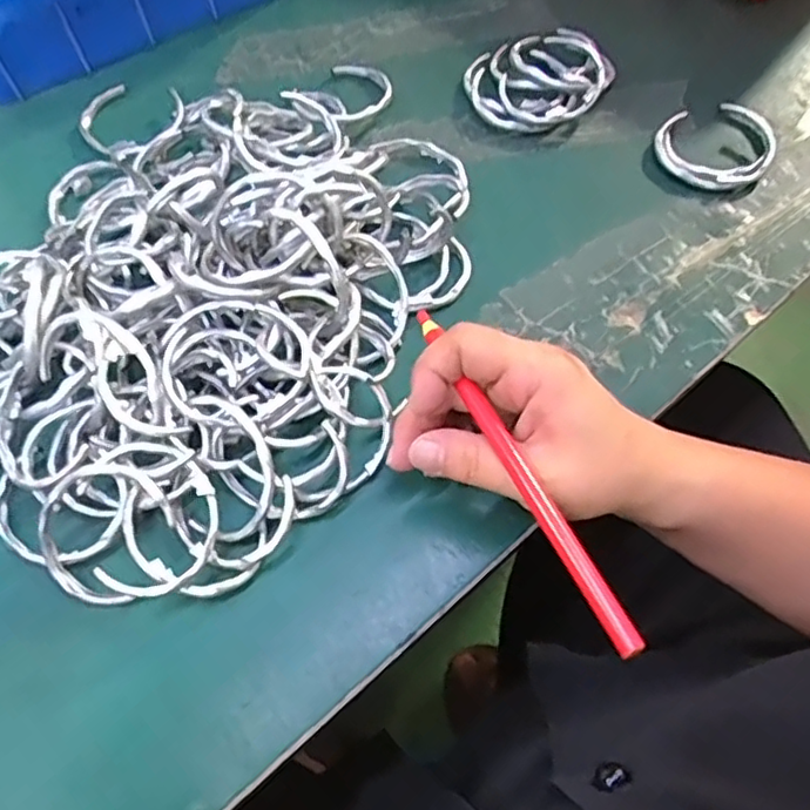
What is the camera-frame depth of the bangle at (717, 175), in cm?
42.7
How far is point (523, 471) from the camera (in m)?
0.277
